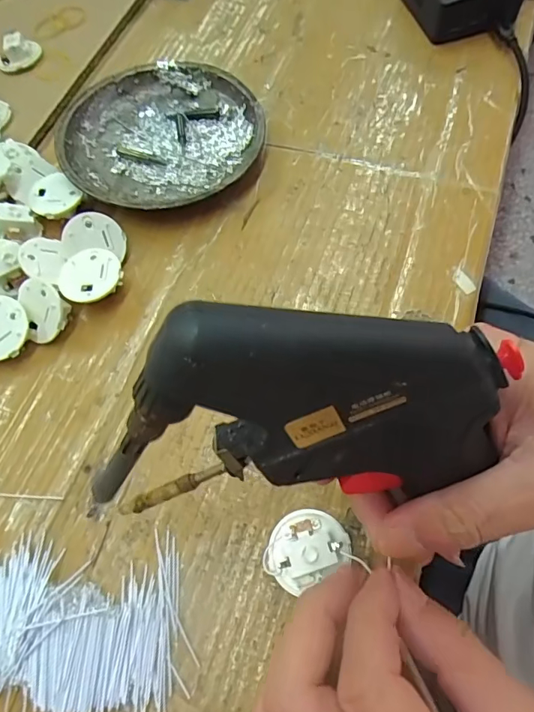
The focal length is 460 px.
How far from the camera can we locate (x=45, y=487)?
0.813 feet

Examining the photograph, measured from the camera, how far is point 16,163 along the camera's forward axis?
1.073 ft

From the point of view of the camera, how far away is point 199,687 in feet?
0.67

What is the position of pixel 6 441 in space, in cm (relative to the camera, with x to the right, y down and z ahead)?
(-14.9, 4.9, 26.3)

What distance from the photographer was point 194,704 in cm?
20.1

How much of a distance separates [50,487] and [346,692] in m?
0.18

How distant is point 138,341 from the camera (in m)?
0.28

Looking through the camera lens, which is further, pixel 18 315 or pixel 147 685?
pixel 18 315

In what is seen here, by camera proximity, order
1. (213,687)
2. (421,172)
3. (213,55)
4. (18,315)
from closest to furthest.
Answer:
(213,687), (18,315), (421,172), (213,55)

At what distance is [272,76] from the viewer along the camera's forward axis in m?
0.37

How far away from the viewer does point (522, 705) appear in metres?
0.15

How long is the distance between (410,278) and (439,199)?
0.215 feet

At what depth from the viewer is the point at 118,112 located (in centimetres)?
36.0

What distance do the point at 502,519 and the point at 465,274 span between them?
0.16 metres

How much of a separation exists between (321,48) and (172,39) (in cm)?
13.5

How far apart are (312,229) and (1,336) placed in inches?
8.05

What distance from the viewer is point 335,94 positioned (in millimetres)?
359

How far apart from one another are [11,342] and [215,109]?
0.23m

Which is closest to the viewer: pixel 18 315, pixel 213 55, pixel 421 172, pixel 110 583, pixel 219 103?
pixel 110 583

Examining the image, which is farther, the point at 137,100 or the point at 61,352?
the point at 137,100

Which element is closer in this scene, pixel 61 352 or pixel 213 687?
pixel 213 687

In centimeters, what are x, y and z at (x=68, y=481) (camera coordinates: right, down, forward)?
(-10.7, 6.8, 24.8)

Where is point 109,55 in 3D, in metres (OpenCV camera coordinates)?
(-0.138, -0.263, 0.401)
